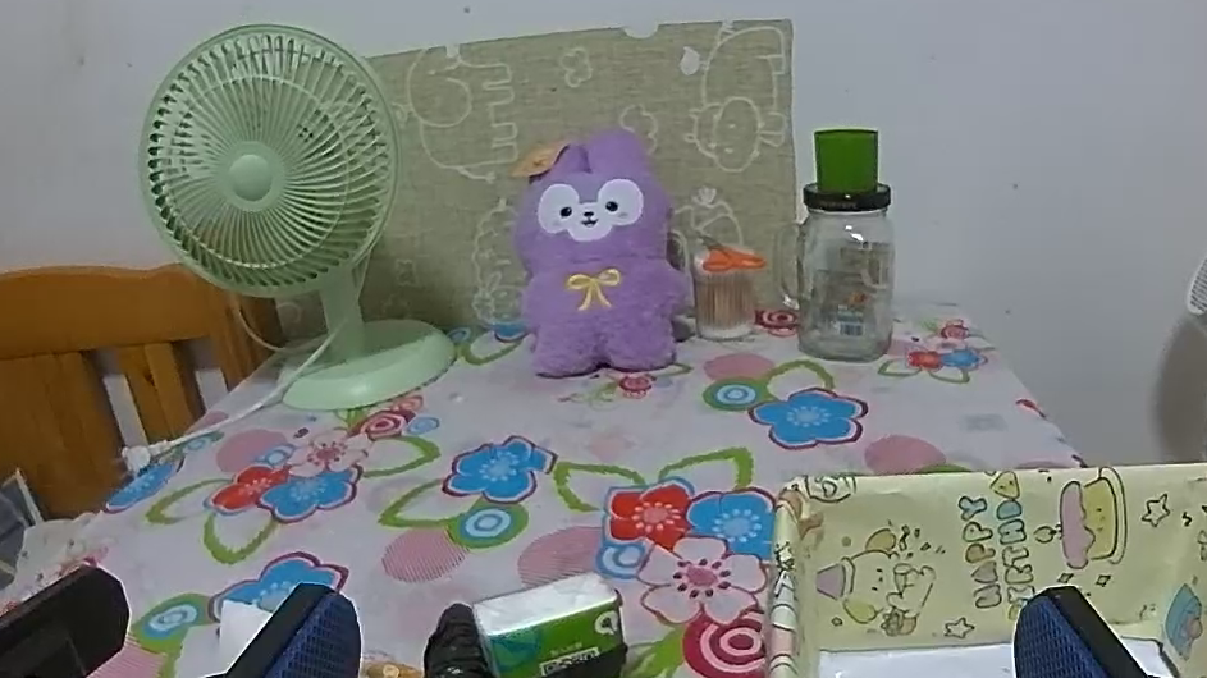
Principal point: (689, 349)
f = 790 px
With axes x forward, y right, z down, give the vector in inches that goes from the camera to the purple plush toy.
(25.3, -2.7, -2.5)
